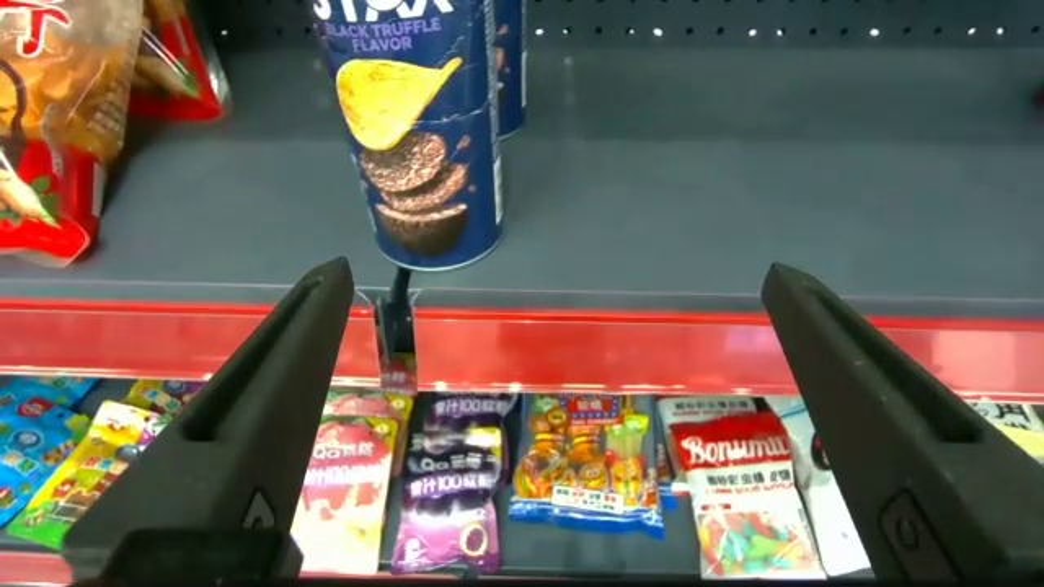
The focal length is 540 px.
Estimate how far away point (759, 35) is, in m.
0.44
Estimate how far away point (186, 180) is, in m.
0.32
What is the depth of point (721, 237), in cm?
27.7
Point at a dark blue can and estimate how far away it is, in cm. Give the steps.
Location: (421, 132)
Edges: (350, 136), (499, 131)
Apparent span = √((499 - 350)² + (136 - 131)²) = 149 px
Real span ≈ 6.1 cm
Distance from the camera = focal length × real span / apparent span = 540 × 6.1 / 149 = 22.1 cm
